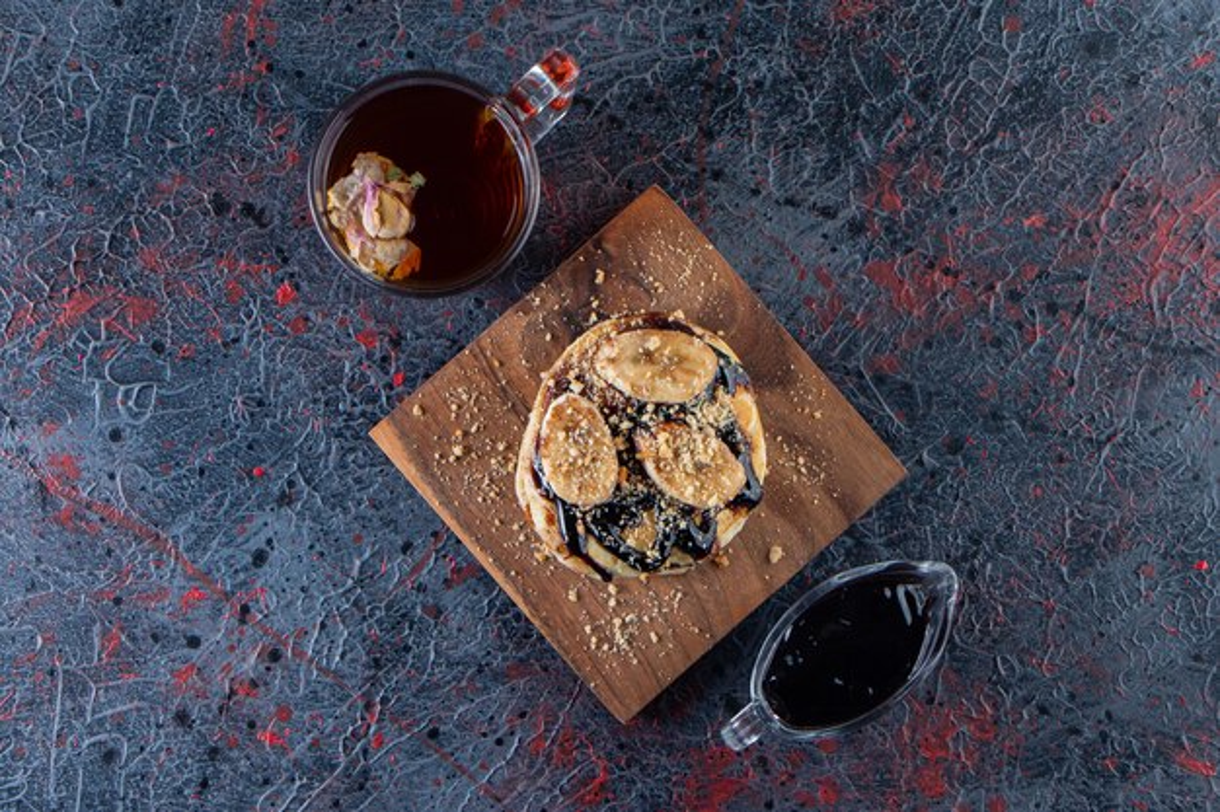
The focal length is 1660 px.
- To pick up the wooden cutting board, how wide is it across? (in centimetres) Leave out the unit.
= 15.5
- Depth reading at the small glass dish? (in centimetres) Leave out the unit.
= 66.1
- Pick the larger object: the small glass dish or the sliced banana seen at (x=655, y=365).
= small glass dish
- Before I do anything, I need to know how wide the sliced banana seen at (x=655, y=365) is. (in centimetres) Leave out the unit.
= 2.7
